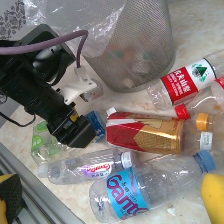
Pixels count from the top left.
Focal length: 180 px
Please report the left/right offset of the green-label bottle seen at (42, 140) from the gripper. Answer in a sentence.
The sideways correction needed to align the end effector with the green-label bottle seen at (42, 140) is 16.1 cm left.
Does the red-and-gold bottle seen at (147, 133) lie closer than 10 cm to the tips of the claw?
no
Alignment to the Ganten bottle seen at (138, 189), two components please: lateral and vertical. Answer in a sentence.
The alignment correction needed for the Ganten bottle seen at (138, 189) in the end effector's frame is 4.0 cm right and 13.8 cm down.
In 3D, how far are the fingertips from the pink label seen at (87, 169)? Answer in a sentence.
The gap from the gripper tips to the pink label seen at (87, 169) is around 26.2 cm.
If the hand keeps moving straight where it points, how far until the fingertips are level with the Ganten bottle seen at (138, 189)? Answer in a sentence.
Along the gripper's pointing direction, the Ganten bottle seen at (138, 189) lies ahead of the fingertips by 12.0 cm.
